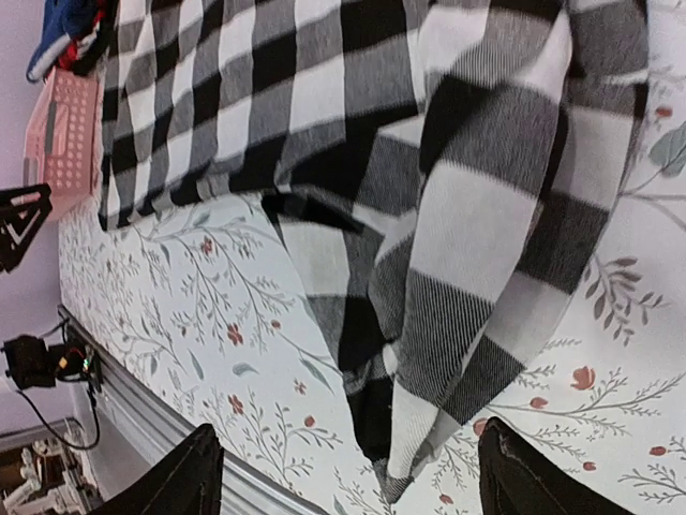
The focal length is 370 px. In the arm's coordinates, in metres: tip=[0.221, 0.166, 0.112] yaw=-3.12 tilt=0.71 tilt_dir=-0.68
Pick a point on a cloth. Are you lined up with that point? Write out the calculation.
Cloth: at (463, 128)
Where the gripper would land, going straight down: (453, 357)
Offset right in the image: about 0.021 m
Offset up in the image: about 0.096 m
Image right, in the arm's axes = (cos(yaw), sin(yaw)) = (cos(-3.12), sin(-3.12)) = (-1.000, -0.022)
Image up, in the arm's axes = (-sin(yaw), cos(yaw)) = (0.022, -1.000)
Move = offset right * image right + offset up * image up = 0.021 * (-1.000, -0.022) + 0.096 * (0.022, -1.000) = (-0.019, -0.096) m
Target = tip + move = (0.221, 0.166) + (-0.019, -0.096) = (0.202, 0.070) m
Distance to move = sqrt((-0.019)^2 + (-0.096)^2) = 0.098 m
Lined up (within 0.02 m)? 0.098 >= 0.02, so no
